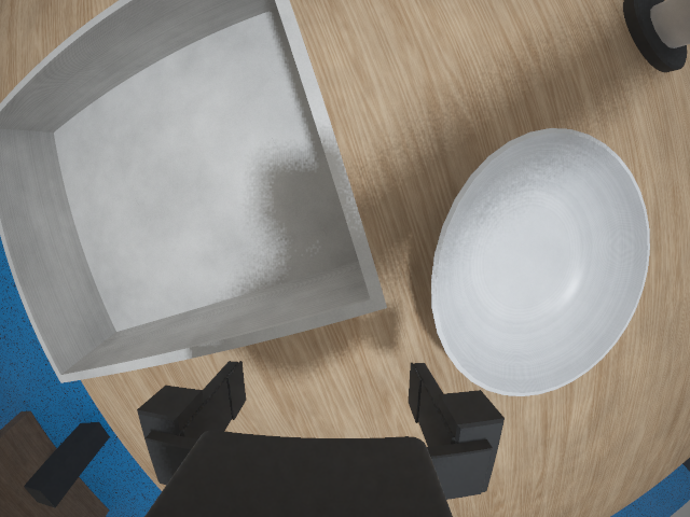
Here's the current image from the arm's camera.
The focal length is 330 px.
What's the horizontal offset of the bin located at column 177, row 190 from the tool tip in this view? 4.4 in left.
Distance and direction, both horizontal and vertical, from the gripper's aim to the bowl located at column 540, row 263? 6.3 in right, then 2.1 in up.
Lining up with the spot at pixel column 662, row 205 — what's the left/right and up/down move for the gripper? 12.6 in right, then 4.3 in up.
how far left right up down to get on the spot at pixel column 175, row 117 4.4 in left, then 6.2 in up.
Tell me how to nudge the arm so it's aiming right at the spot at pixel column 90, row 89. 7.2 in left, then 7.4 in up.
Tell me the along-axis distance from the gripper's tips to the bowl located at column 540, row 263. ~3.0 in.
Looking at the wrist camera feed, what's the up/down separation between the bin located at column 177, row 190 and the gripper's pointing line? 4.2 in up.
